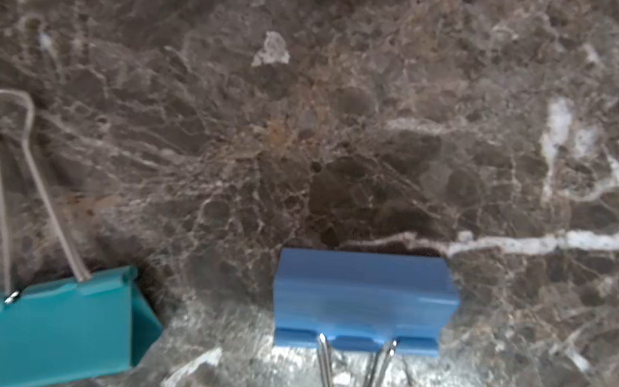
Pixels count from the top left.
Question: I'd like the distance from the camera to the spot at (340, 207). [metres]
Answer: The depth is 0.111 metres.

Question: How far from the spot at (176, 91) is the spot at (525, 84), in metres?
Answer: The distance is about 0.099 metres.

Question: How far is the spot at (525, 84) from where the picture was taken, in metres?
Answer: It's 0.101 metres away.

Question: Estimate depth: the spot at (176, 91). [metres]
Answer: About 0.108 metres from the camera.

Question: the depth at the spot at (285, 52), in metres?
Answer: It's roughly 0.104 metres from the lens.

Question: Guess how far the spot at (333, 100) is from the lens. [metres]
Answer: The depth is 0.105 metres.

